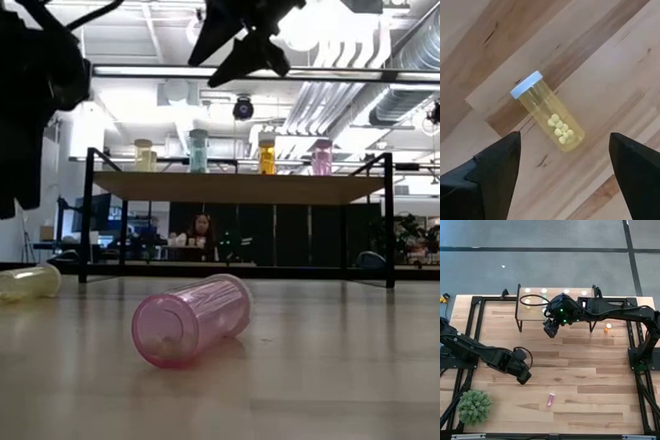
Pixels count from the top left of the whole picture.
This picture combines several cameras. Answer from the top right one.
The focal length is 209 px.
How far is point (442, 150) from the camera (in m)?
0.174
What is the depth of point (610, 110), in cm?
18.0
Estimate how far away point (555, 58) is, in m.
0.175
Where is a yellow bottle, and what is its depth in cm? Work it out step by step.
Pixel: (547, 120)
Edges: (522, 81), (579, 142)
Span in the image = sqrt((579 - 522)^2 + (142 - 81)^2) = 83 px
Actual span: about 6.8 cm
Depth = focal length * actual span / span in the image = 209 * 6.8 / 83 = 17.1 cm
